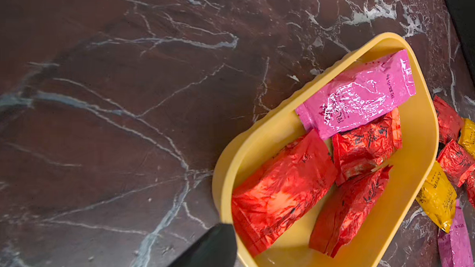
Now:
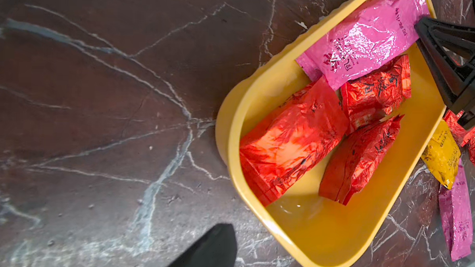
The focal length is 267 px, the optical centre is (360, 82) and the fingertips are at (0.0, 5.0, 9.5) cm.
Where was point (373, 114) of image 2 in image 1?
[364, 164]
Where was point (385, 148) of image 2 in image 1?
[374, 199]
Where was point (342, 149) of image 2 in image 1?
[334, 198]
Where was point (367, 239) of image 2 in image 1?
out of view
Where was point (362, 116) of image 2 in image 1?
[353, 167]
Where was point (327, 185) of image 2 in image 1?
[317, 236]
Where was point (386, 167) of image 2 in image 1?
[376, 217]
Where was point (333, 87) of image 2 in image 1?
[324, 137]
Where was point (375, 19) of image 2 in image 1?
[368, 81]
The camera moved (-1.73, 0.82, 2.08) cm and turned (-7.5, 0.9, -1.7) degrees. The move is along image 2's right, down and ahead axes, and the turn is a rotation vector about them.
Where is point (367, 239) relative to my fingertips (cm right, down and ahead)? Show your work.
In image 1: out of view, so can't triangulate
Depth ≈ 22.4 cm
Right of the camera ≈ 0.6 cm
Down from the camera ≈ 12.3 cm
Offset = (right, down, depth) - fingertips = (0.6, 12.3, 22.4) - (0.0, 5.0, 9.5) = (0.6, 7.3, 12.9) cm
Between the fingers? no
